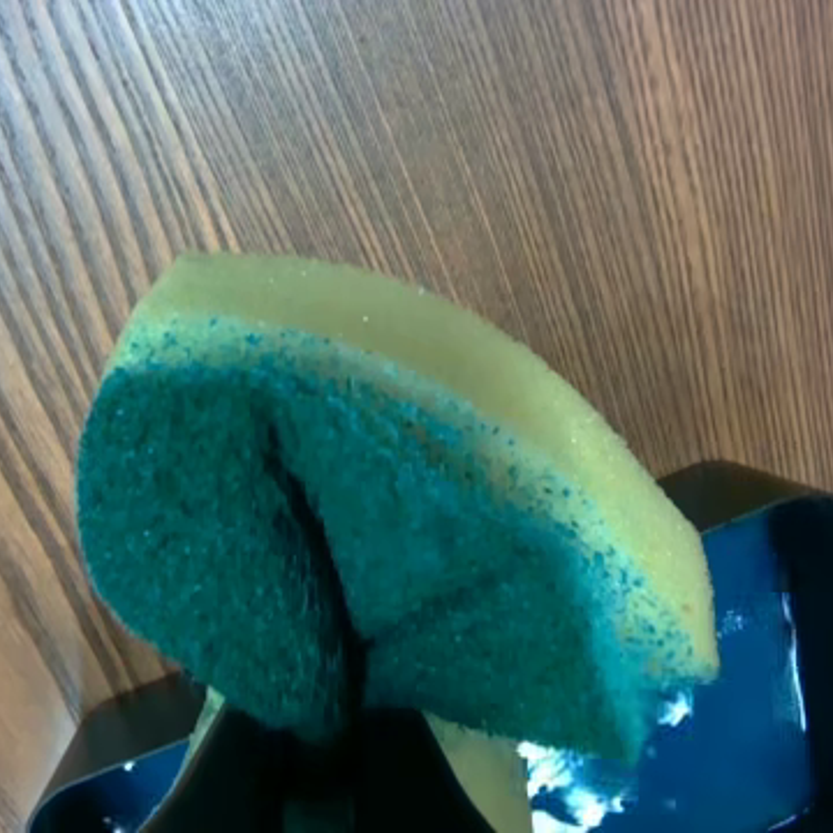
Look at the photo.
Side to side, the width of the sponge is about 4.6cm.
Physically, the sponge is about 6.7cm in length.
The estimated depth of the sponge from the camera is 7.3cm.
